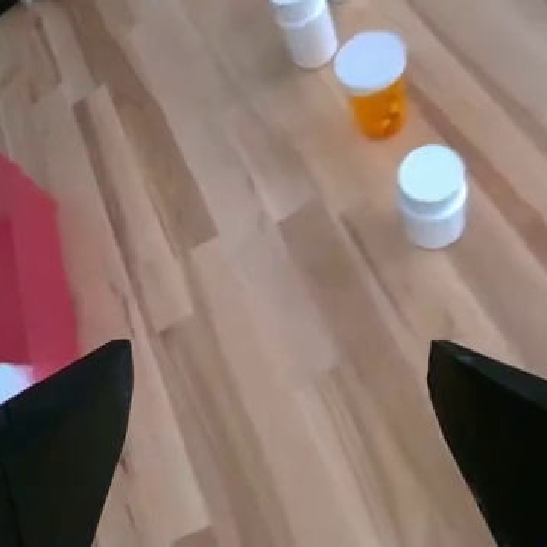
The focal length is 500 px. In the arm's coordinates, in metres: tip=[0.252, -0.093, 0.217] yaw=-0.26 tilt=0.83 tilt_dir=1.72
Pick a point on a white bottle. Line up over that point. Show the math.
White bottle: at (433, 187)
Going straight down, the gripper lands at: (404, 433)
Gap right in the image ≈ 0.038 m
Gap up in the image ≈ 0.123 m
Image right, in the arm's axes = (cos(yaw), sin(yaw)) = (cos(-0.26), sin(-0.26)) = (0.966, -0.257)
Image up, in the arm's axes = (-sin(yaw), cos(yaw)) = (0.257, 0.966)
Move = gap right × image right + gap up × image up = 0.038 × (0.966, -0.257) + 0.123 × (0.257, 0.966) = (0.068, 0.109) m
Target = tip + move = (0.252, -0.093) + (0.068, 0.109) = (0.320, 0.016) m
Length of the move = √(0.068² + 0.109²) = 0.128 m
Lined up already (within 0.02 m)? 0.128 ≥ 0.02, so no
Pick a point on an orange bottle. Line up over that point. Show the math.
Orange bottle: at (373, 55)
Going straight down, the gripper lands at: (404, 433)
Gap right in the image ≈ 0.015 m (as if seen from straight overhead; perspective puts the point's pixel left of the landing spot)
Gap up in the image ≈ 0.228 m
Image right, in the arm's axes = (cos(yaw), sin(yaw)) = (cos(-0.26), sin(-0.26)) = (0.966, -0.257)
Image up, in the arm's axes = (-sin(yaw), cos(yaw)) = (0.257, 0.966)
Move = gap right × image right + gap up × image up = 0.015 × (0.966, -0.257) + 0.228 × (0.257, 0.966) = (0.073, 0.216) m
Target = tip + move = (0.252, -0.093) + (0.073, 0.216) = (0.325, 0.123) m
Length of the move = √(0.073² + 0.216²) = 0.228 m
Lined up already (within 0.02 m)? 0.228 ≥ 0.02, so no
